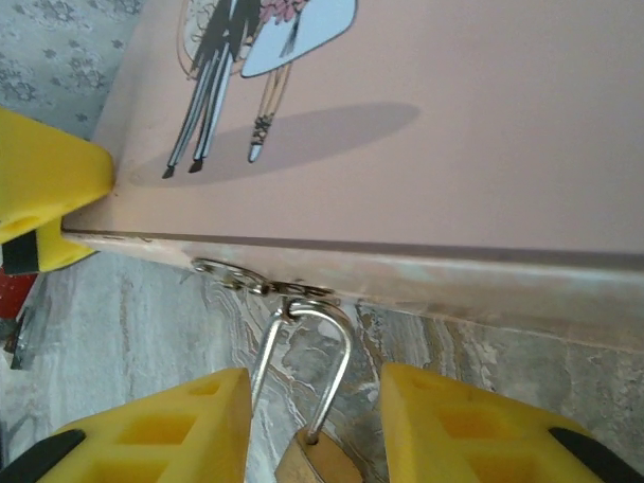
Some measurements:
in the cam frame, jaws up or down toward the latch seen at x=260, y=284 up
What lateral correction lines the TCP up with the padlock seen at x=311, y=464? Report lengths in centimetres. 0.1 left
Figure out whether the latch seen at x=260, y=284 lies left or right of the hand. left
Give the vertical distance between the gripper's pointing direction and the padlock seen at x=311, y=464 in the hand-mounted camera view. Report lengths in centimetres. 4.6 down
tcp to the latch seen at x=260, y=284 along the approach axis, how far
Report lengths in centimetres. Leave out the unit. 1.5
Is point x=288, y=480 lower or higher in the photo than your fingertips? lower
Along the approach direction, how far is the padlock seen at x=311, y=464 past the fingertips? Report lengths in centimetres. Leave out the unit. 1.3
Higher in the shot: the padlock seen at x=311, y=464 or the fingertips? the fingertips
